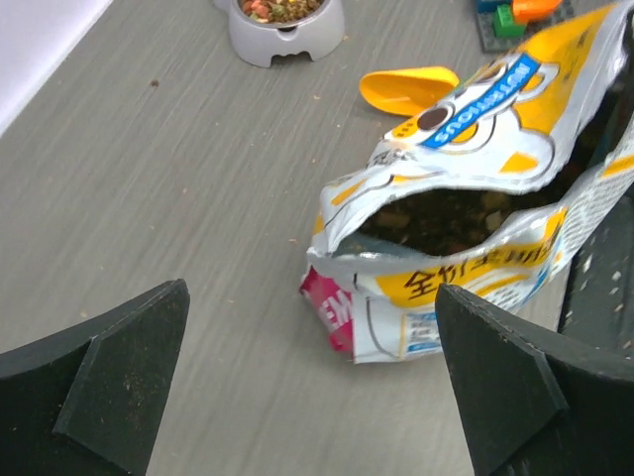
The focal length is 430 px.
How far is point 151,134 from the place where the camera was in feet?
1.785

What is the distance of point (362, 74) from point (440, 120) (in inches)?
12.12

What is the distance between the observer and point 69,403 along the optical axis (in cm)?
7.8

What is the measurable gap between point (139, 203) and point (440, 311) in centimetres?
44.3

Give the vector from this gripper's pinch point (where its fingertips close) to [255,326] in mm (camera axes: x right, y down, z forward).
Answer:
(-60, 71, 286)

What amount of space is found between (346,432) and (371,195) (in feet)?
0.918

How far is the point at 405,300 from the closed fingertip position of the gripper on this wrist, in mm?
88

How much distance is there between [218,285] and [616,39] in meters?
0.384

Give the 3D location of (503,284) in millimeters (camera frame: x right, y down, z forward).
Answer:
(102, 25, 234)

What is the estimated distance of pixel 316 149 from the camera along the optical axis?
51.8 centimetres

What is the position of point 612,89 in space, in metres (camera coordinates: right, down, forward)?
(0.164, -0.082, 0.235)

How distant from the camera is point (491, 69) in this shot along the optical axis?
11.04 inches

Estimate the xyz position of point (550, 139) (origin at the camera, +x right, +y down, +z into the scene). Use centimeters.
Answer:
(12.9, -5.5, 23.5)

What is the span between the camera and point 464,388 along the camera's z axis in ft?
0.398

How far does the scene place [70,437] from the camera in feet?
0.257

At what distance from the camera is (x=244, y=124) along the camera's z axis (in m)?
0.540

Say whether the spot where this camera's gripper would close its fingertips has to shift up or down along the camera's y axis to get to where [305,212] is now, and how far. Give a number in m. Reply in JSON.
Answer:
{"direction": "up", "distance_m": 0.047}

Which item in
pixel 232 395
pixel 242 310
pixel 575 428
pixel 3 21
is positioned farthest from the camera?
pixel 3 21

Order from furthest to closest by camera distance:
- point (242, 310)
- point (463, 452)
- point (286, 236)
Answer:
point (286, 236), point (242, 310), point (463, 452)

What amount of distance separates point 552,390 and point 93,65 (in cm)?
69.0

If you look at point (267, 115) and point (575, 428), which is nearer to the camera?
point (575, 428)

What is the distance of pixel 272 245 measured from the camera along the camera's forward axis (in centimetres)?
47.0

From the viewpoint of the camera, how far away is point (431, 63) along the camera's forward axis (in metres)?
0.559

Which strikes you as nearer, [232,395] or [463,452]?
[463,452]

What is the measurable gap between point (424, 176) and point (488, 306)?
0.340 feet

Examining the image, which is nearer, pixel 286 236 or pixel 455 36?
pixel 286 236

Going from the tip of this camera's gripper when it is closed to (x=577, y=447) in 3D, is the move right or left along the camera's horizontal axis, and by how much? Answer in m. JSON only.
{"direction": "right", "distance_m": 0.045}
